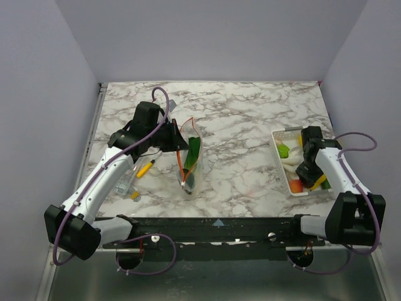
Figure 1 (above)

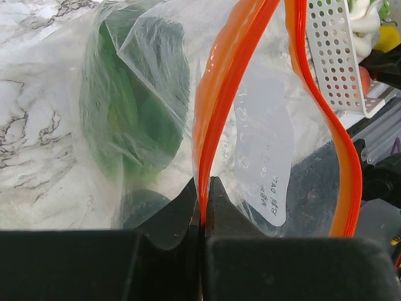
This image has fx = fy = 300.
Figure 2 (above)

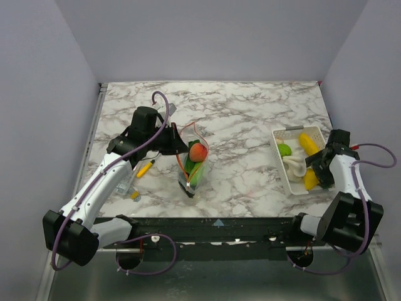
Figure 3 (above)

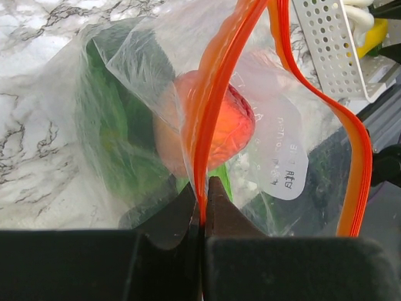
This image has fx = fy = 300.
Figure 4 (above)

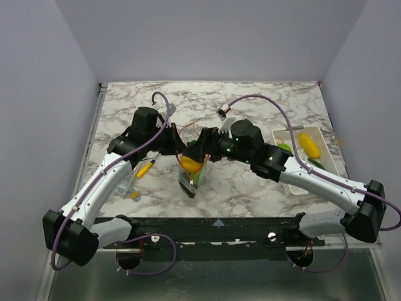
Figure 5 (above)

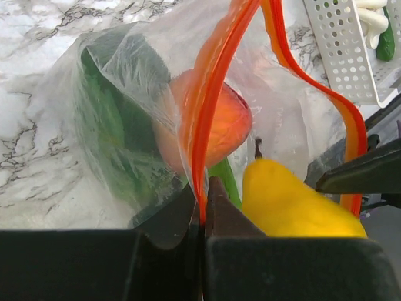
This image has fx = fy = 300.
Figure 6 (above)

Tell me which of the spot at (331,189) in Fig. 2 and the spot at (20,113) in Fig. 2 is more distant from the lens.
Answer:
the spot at (331,189) in Fig. 2
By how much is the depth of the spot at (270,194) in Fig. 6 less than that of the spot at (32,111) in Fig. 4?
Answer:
13.6 cm
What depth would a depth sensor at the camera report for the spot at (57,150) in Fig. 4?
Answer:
30.4 cm
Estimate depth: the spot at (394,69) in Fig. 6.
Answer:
53.1 cm
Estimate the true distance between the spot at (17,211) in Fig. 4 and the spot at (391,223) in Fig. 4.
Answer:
77.6 cm
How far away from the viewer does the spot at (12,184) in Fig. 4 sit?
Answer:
28.6 cm
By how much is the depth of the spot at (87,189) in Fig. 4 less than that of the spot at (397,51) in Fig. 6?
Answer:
23.9 cm
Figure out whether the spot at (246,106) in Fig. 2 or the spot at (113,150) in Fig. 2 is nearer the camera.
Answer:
the spot at (113,150) in Fig. 2
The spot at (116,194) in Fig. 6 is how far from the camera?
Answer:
33.0 cm
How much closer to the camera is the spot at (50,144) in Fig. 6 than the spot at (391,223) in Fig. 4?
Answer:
41.4 cm
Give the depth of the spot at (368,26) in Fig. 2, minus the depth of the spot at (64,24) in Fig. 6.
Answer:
14.0 cm
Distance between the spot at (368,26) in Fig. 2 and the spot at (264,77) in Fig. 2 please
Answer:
17.7 cm
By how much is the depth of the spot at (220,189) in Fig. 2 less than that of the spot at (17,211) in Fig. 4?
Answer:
17.1 cm
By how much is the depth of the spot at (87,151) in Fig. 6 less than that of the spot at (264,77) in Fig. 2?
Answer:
12.6 cm
